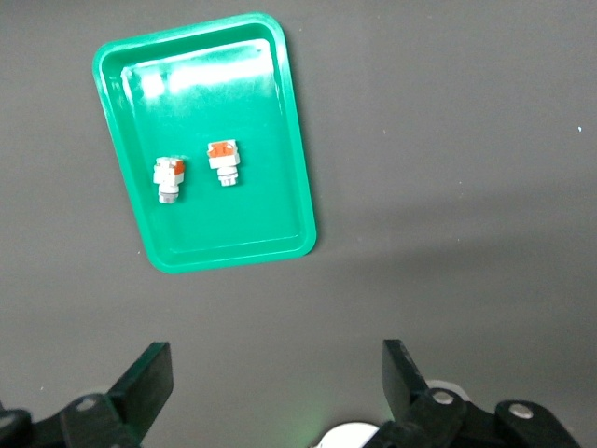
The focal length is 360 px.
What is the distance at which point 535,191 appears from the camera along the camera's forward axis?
0.512 metres

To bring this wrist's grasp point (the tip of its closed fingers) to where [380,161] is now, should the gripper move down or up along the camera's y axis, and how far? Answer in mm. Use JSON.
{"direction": "up", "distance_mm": 157}

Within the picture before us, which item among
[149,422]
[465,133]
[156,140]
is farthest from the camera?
[156,140]

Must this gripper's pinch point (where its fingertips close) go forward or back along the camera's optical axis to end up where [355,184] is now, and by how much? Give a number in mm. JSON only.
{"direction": "forward", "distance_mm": 364}

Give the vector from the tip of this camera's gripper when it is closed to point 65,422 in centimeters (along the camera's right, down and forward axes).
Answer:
(-5.4, -0.9, -6.6)

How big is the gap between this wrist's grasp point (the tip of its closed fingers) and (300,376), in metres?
0.508

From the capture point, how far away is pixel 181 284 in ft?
1.958

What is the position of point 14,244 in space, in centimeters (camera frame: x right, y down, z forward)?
(-47.9, 2.7, 59.8)

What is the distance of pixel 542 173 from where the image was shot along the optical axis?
503mm

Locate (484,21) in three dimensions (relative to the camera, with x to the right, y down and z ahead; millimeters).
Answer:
(234, -264, 457)

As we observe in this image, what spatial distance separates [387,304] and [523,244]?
22.2 centimetres

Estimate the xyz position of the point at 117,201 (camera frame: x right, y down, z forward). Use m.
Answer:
(-0.289, -0.042, 0.564)

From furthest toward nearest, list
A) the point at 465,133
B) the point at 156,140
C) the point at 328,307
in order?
1. the point at 328,307
2. the point at 156,140
3. the point at 465,133

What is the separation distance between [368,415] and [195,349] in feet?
1.088

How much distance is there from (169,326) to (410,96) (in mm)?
530

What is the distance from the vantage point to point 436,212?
0.531 metres

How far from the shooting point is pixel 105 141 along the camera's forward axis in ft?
1.765

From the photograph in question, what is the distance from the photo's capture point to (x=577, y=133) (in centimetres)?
48.5

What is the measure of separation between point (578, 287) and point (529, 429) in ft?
1.930

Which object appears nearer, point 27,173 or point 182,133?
point 182,133

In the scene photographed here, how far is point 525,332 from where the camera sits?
576 mm

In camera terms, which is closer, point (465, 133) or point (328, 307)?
point (465, 133)

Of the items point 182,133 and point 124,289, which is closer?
point 182,133

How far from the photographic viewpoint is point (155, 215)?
554 millimetres

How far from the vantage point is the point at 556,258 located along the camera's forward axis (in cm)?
53.7

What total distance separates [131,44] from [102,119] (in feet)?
0.396

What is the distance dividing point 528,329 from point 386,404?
10.51 inches
